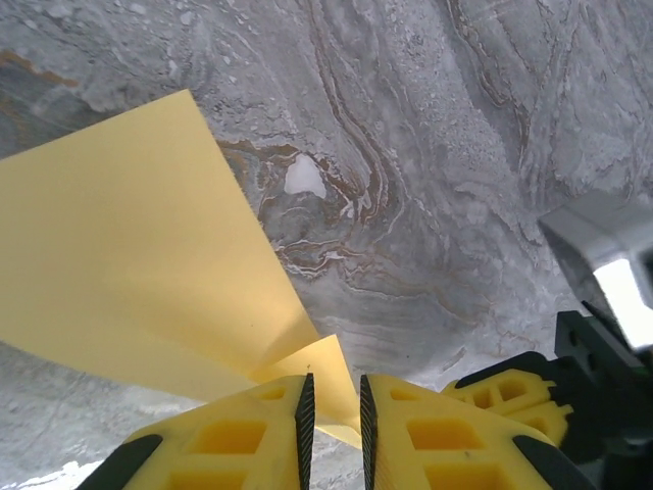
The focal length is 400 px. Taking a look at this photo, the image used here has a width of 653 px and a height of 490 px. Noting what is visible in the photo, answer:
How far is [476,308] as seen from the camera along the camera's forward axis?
0.26 meters

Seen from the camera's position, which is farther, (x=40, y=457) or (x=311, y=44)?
(x=311, y=44)

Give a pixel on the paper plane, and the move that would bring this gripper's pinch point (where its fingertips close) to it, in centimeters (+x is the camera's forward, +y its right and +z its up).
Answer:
[133,255], offset (3.1, -6.3, 3.2)

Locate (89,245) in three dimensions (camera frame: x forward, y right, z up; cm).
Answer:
(11.7, -7.1, 0.0)

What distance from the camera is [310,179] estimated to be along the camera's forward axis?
0.17m

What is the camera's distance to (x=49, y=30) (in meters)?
0.12

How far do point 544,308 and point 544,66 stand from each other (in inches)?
7.48

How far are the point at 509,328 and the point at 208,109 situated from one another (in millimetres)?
246

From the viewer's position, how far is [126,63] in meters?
0.13

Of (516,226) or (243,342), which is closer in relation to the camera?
(243,342)

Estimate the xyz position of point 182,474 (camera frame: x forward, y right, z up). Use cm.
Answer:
(5.6, -2.1, -3.2)

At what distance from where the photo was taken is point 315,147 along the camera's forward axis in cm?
17.5

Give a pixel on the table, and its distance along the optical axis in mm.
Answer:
(459, 153), 241 mm

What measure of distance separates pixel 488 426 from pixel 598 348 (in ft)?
0.39

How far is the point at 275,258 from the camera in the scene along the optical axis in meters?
0.16

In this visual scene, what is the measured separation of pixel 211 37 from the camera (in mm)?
145

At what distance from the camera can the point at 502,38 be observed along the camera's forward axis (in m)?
0.27

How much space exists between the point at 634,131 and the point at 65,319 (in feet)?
1.83

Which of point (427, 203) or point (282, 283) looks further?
point (427, 203)
